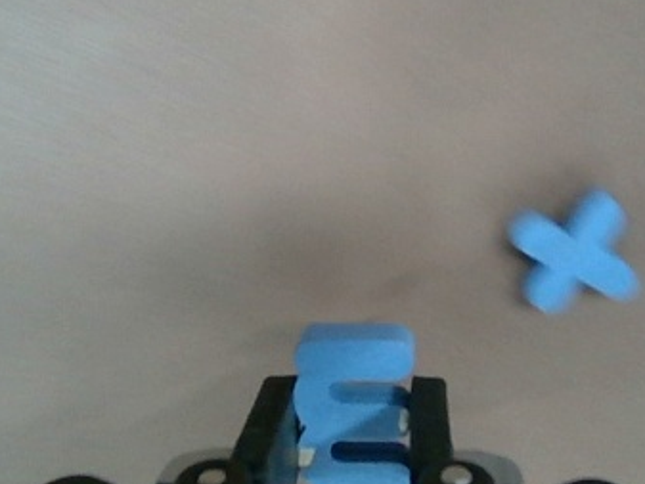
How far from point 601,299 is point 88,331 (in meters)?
0.126

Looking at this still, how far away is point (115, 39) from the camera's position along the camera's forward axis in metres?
0.170

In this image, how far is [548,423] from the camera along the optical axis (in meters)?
0.185

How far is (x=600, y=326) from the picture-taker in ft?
0.578

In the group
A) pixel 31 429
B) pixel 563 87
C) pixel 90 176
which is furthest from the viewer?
pixel 31 429

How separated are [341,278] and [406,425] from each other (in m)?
0.041

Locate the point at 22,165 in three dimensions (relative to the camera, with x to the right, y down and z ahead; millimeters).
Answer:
(-71, -19, 182)

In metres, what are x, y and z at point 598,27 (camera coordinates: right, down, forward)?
(0.061, -0.048, 0.156)

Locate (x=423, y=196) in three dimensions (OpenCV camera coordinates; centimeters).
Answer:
(2.4, -1.1, 17.2)

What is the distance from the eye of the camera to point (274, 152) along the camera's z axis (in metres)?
0.174

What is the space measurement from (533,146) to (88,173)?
10.4 centimetres

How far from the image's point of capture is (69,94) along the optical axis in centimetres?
17.6

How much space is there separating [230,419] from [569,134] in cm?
10.9

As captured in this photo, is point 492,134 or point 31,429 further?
point 31,429

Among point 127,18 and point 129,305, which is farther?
point 129,305

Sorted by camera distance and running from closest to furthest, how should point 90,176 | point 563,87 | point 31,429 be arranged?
point 563,87
point 90,176
point 31,429

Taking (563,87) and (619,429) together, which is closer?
(563,87)

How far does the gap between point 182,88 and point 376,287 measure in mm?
65

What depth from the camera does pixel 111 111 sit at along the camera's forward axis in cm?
17.6

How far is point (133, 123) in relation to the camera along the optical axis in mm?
176

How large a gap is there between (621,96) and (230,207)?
0.309ft

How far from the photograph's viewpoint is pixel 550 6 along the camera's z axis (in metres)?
0.156

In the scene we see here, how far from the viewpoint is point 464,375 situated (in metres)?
0.184
